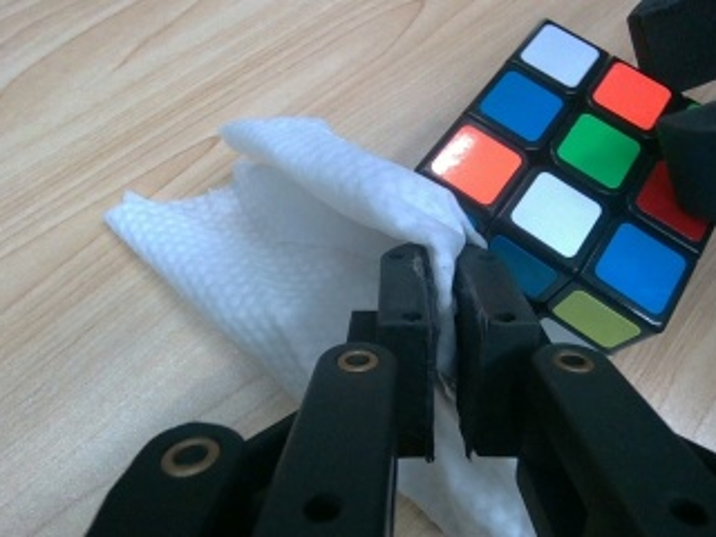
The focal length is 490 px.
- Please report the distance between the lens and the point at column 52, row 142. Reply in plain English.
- I'd say 16.1 centimeters.
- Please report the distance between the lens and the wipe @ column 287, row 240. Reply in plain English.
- I'd say 11.7 centimeters.
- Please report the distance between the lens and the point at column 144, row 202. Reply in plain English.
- I'd say 15.0 centimeters.
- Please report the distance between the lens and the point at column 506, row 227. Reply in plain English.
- I'd say 10.0 centimeters.
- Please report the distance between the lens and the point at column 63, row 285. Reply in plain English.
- I'd say 14.3 centimeters.
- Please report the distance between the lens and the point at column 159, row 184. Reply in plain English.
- I'd say 15.5 centimeters.
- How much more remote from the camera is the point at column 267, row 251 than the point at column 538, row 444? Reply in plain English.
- About 5.5 centimeters.
